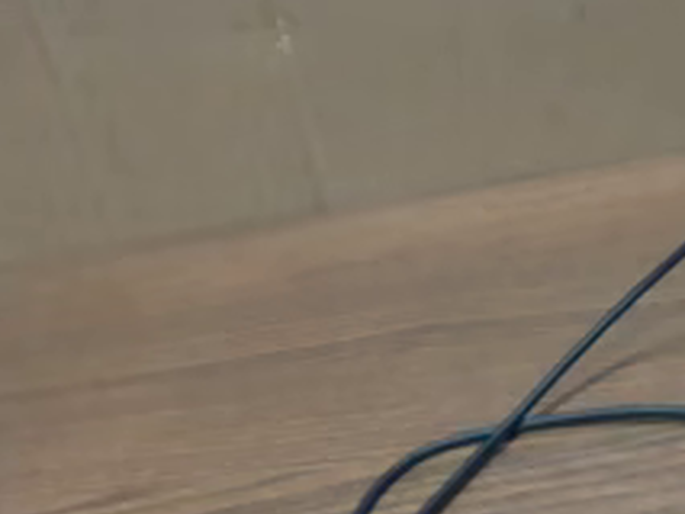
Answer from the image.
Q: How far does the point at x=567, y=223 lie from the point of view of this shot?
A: ~22.3 inches.
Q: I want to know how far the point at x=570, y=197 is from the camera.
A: ~23.4 inches.
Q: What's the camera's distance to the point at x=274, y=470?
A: ~17.4 inches.
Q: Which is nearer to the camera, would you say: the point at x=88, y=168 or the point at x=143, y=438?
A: The point at x=143, y=438.
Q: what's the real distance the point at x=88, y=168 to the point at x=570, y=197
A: ~12.2 inches.
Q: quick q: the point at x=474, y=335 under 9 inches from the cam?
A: No.
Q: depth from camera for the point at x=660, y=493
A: ~14.3 inches.
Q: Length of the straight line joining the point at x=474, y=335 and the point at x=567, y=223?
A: ~4.4 inches.
